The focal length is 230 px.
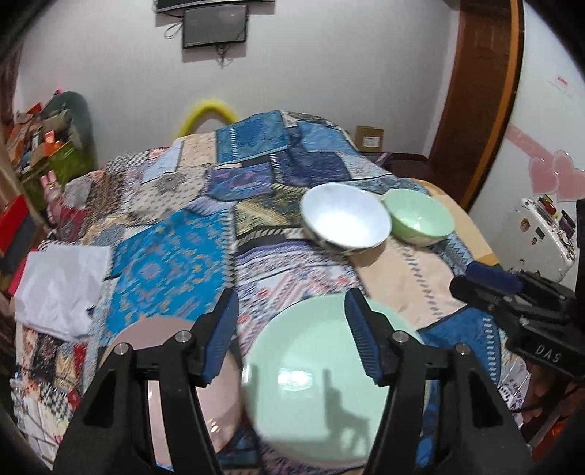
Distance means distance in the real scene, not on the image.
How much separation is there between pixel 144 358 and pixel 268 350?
0.17 meters

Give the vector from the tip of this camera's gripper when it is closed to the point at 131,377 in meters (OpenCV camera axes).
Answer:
(-0.055, 0.013, -0.081)

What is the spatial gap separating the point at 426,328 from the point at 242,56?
161.1cm

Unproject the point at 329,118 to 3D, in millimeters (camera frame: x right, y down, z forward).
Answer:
(283, -924, 1586)

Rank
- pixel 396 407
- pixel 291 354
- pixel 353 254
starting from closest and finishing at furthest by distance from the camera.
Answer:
pixel 396 407 → pixel 291 354 → pixel 353 254

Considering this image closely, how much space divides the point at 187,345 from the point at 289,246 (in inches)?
10.58

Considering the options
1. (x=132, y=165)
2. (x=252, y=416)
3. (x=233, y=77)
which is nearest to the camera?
(x=252, y=416)

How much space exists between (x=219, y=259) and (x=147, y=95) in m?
1.47

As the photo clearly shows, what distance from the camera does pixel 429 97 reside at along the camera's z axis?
1589 millimetres

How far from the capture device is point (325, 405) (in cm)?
17.8

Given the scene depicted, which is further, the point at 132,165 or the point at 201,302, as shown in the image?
the point at 132,165

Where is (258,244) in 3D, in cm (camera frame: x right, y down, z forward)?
(-5.3, 1.3, 33.5)

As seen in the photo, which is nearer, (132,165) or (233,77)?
(132,165)

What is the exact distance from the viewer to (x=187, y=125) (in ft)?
4.19

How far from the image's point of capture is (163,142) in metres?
1.31

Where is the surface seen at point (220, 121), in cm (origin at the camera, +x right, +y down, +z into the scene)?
(-50.4, -79.5, 135.7)

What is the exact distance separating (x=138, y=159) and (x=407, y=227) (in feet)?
3.26

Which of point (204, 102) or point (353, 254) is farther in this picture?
point (204, 102)

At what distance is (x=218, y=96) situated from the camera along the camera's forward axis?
4.053 ft

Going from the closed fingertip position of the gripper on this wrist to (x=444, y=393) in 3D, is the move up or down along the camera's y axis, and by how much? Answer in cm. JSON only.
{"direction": "down", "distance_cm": 2.0}

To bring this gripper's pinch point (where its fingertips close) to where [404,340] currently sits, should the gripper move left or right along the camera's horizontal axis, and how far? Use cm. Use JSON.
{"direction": "right", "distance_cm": 4.2}

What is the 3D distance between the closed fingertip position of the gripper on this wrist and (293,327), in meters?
0.12

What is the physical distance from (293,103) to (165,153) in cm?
108.8

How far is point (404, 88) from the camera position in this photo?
58.74 inches

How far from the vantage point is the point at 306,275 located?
0.957ft

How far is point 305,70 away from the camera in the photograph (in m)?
1.26

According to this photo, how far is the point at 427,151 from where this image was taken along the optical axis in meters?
2.03
